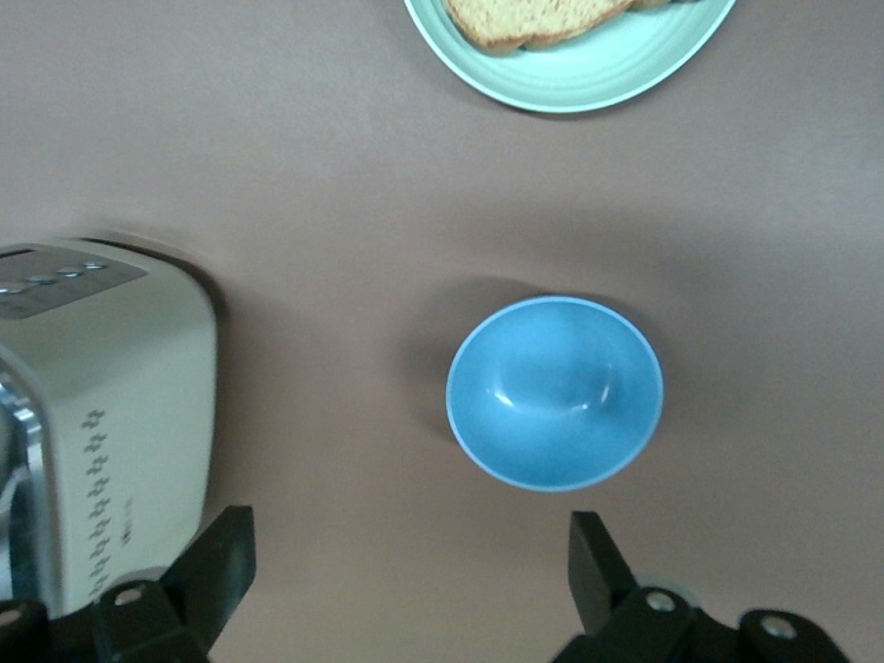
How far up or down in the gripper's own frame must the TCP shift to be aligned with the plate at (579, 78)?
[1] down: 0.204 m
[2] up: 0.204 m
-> [2] up: 0.204 m
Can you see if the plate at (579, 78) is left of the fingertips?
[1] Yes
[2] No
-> [2] No
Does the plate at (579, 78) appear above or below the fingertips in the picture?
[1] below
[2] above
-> [2] above
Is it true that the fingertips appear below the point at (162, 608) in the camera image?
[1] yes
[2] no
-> [2] no
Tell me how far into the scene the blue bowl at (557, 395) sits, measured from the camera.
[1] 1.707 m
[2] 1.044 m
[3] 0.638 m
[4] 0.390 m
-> [4] 0.390 m
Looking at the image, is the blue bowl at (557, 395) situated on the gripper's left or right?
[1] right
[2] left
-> [1] right
